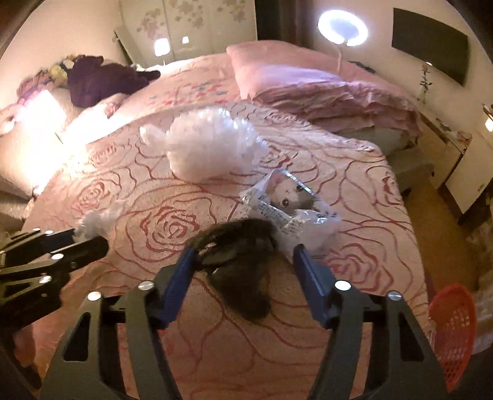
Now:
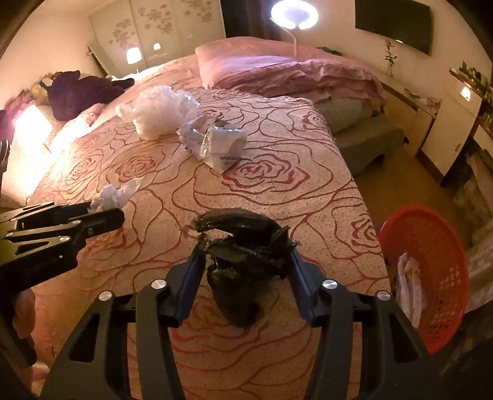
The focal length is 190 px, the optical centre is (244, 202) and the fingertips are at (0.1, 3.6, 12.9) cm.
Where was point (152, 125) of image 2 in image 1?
[193, 165]
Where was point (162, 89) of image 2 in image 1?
[218, 117]
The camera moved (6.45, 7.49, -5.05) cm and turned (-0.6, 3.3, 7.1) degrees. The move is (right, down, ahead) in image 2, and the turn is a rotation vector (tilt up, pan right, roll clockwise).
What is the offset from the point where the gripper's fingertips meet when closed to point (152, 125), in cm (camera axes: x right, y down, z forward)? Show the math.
Match in image 1: (193, 165)
Lens distortion: too large to triangulate
Estimated depth ≈ 21.9 cm
Right of the camera ≈ -12.5 cm
Down from the camera ≈ -10.4 cm
Offset = (right, down, depth) - fingertips = (-12.5, -10.4, 21.9) - (0.1, 3.6, 12.9) = (-12.6, -14.0, 9.0) cm
Is that point where the fingertips would close? no
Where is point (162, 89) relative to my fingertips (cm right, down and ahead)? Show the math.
Match in image 1: (218, 117)
Lens distortion: too large to triangulate
Estimated depth ≈ 19.2 cm
Right of the camera ≈ -10.3 cm
Down from the camera ≈ -14.3 cm
Offset = (right, down, depth) - fingertips = (-10.3, -14.3, 19.2) - (0.1, 3.6, 12.9) = (-10.4, -17.9, 6.3) cm
Is that point where the fingertips would close? no
